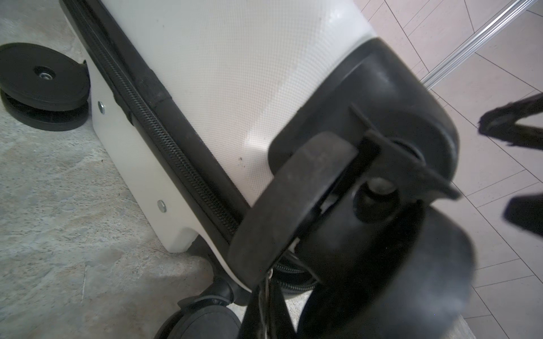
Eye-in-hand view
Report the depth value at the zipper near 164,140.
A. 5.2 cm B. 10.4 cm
B

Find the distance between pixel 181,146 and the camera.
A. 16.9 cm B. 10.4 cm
B

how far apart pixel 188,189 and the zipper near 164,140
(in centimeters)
2.9 cm

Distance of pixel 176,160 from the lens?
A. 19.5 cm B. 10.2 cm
B

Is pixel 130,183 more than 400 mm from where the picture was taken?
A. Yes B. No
B

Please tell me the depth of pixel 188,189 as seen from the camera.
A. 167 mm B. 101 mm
B

